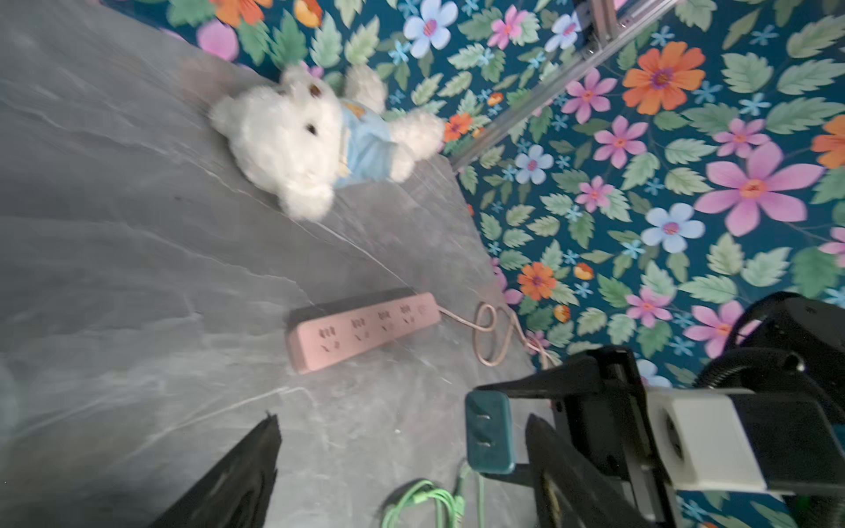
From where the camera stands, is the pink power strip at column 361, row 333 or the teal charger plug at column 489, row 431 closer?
The teal charger plug.
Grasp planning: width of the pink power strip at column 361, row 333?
4.4 centimetres.
